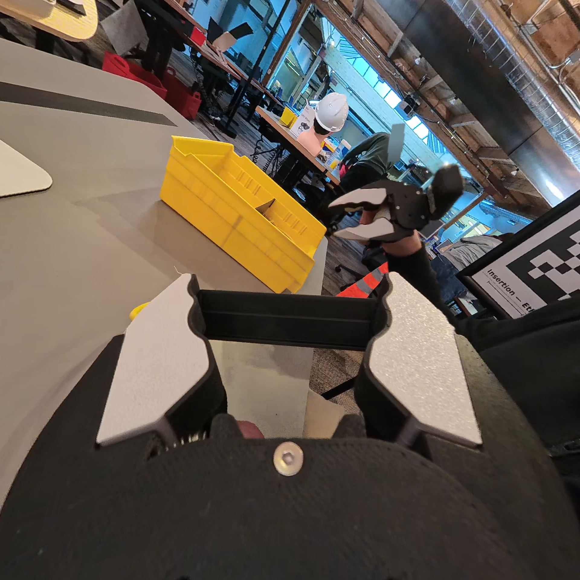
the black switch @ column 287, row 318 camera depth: 11.5 cm
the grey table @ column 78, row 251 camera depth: 26.4 cm
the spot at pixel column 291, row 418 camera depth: 29.5 cm
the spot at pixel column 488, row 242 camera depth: 145.6 cm
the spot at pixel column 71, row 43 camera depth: 218.8 cm
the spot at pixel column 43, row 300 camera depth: 21.4 cm
